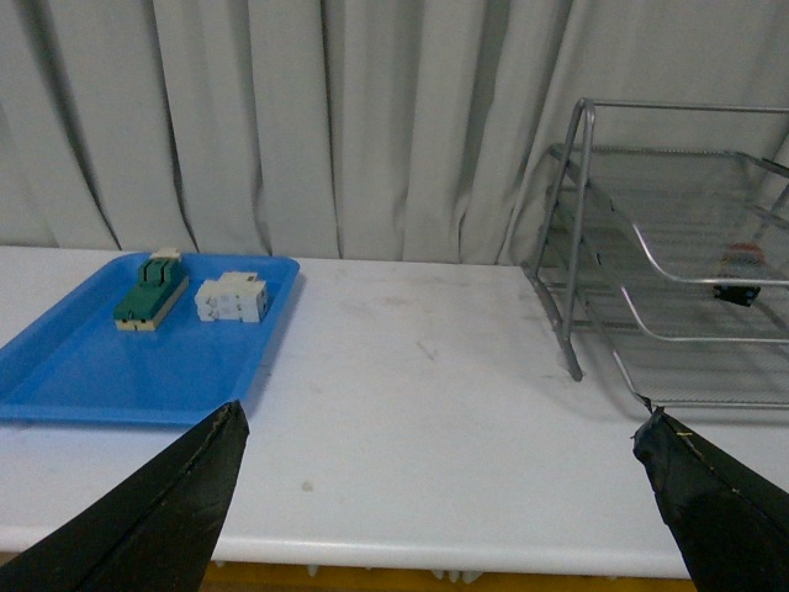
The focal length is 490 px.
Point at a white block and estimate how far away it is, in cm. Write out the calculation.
Location: (232, 300)
Edges: (196, 295), (266, 297)
Span in pixels = √((266 - 196)² + (297 - 295)²) = 70 px
Real span ≈ 8.2 cm
Depth = focal length × real span / span in pixels = 490 × 8.2 / 70 = 57.4 cm
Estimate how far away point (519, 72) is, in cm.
59.2
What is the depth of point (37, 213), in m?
0.734
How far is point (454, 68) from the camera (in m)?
0.592
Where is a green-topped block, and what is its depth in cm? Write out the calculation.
Location: (152, 295)
Edges: (136, 283), (171, 307)
Span in pixels = √((171 - 136)² + (307 - 283)²) = 42 px
Real span ≈ 5.4 cm
Depth = focal length × real span / span in pixels = 490 × 5.4 / 42 = 63.0 cm
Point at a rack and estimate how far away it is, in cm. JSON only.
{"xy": [578, 247], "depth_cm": 52.5}
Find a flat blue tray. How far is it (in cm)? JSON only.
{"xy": [74, 371], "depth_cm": 51.9}
